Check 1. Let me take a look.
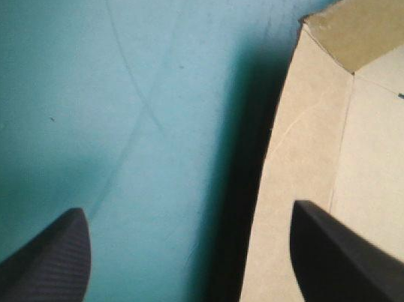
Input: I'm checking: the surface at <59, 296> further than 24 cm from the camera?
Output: no
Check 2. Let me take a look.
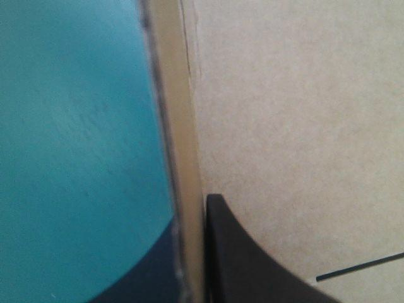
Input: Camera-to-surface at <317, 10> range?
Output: Close to 21.3 cm.
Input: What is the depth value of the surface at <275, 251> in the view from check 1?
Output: 24.7 cm.
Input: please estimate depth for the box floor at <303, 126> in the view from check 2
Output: Approximately 21.9 cm.
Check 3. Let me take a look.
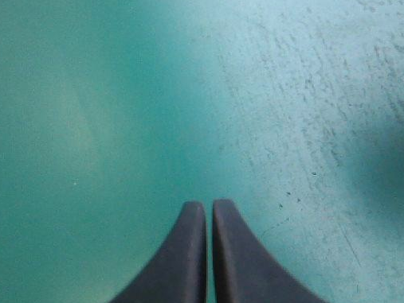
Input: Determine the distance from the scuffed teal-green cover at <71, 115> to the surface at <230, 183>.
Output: Looks like 19.1 cm.
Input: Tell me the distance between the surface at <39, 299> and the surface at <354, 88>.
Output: That's roughly 35.9 cm.
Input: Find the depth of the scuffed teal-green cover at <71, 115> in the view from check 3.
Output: About 42.9 cm from the camera.
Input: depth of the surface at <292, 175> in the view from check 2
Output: Around 22.2 cm.
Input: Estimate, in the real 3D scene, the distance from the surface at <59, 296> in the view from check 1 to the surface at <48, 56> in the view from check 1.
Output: Around 14.3 cm, point to point.
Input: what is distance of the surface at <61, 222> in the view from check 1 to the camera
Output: Looks like 10.4 cm.
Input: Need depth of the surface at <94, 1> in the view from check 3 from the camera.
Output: Estimated at 46.3 cm.
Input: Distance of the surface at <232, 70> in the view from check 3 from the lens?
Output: The surface at <232, 70> in the view from check 3 sits about 40.5 cm away.
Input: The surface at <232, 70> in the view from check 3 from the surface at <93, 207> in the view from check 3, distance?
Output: Close to 19.7 cm.
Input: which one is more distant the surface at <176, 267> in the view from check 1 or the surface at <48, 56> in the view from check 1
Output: The surface at <176, 267> in the view from check 1, I'd say.
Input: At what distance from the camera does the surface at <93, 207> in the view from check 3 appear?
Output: The depth is 39.7 cm.
